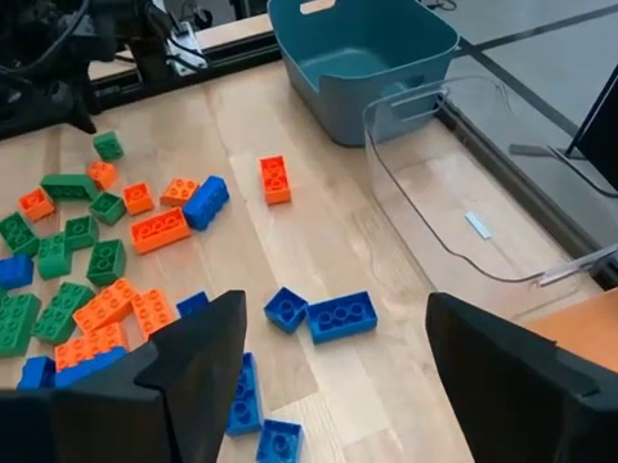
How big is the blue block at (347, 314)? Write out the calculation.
Real span ≈ 6.5 cm
Endpoints: (309, 325), (373, 308)
Span in pixels = √((373 - 309)² + (325 - 308)²) = 66 px
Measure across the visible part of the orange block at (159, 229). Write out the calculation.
Real span ≈ 6.3 cm
Endpoints: (133, 240), (185, 220)
Span in pixels = √((185 - 133)² + (240 - 220)²) = 56 px
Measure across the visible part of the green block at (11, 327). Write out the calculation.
Real span ≈ 6.7 cm
Endpoints: (3, 356), (22, 294)
Span in pixels = √((22 - 3)² + (356 - 294)²) = 65 px
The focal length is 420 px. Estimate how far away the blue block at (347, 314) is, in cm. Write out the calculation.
Distance = focal length · real span / span in pixels = 420 · 6.5 / 66 = 41.4 cm
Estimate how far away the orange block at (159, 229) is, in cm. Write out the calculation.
Distance = focal length · real span / span in pixels = 420 · 6.3 / 56 = 47.2 cm
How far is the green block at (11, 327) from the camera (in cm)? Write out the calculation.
Distance = focal length · real span / span in pixels = 420 · 6.7 / 65 = 43.3 cm
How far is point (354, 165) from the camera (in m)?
0.557
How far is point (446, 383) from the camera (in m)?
0.097
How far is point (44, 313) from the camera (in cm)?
43.5
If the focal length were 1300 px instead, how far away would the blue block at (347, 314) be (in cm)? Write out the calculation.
Distance = focal length · real span / span in pixels = 1300 · 6.5 / 66 = 128.0 cm
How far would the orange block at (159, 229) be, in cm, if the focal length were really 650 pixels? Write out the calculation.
Distance = focal length · real span / span in pixels = 650 · 6.3 / 56 = 73.1 cm
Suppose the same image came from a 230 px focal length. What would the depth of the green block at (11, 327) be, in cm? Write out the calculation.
Distance = focal length · real span / span in pixels = 230 · 6.7 / 65 = 23.7 cm
